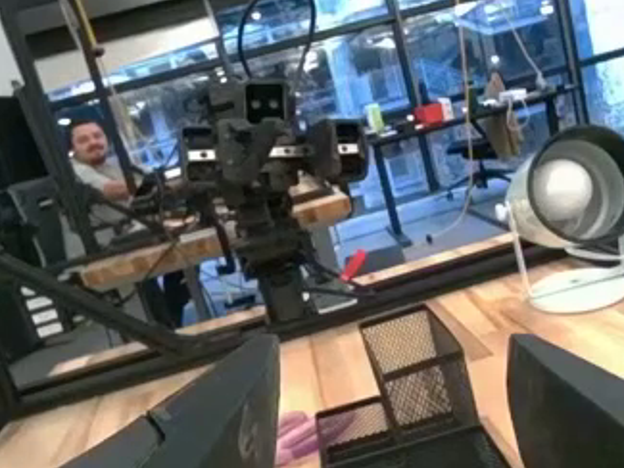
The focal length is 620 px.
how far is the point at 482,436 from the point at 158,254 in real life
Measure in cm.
103.9

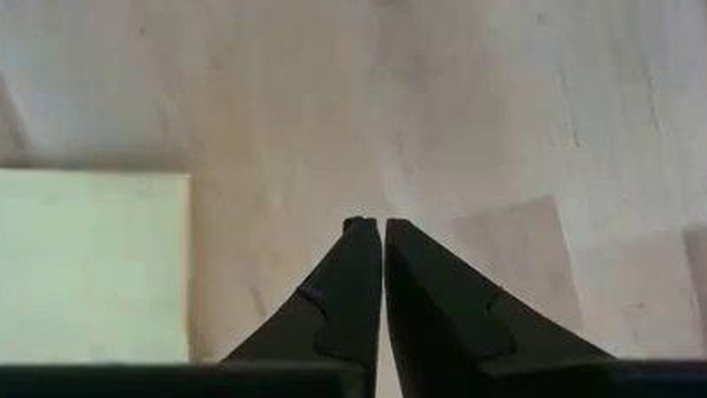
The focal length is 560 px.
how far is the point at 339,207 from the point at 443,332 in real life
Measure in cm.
8.8

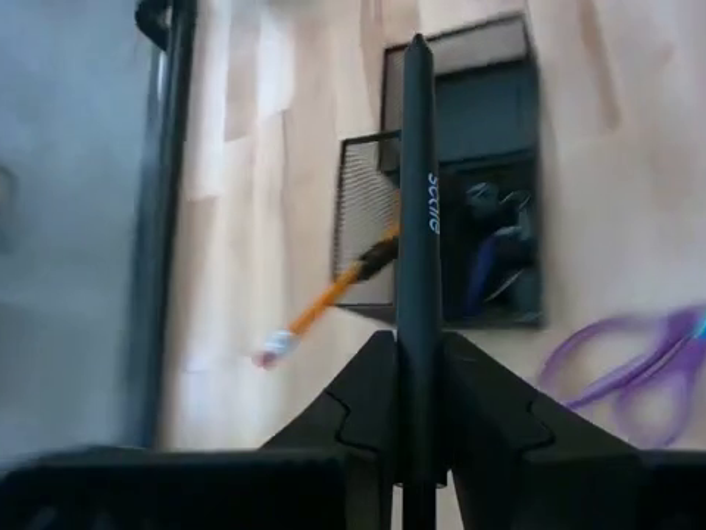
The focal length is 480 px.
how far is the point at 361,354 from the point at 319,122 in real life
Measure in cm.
37.4

